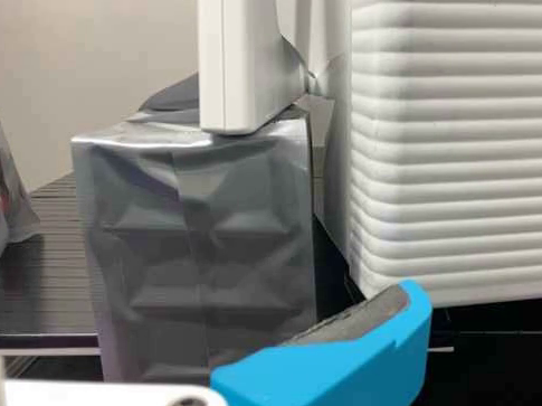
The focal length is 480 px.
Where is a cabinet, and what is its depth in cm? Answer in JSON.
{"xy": [512, 130], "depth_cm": 18.0}
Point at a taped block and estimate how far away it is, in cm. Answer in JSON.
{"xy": [200, 243], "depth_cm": 20.3}
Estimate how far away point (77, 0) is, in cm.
80.4
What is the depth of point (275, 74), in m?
0.212
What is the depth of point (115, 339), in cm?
22.3
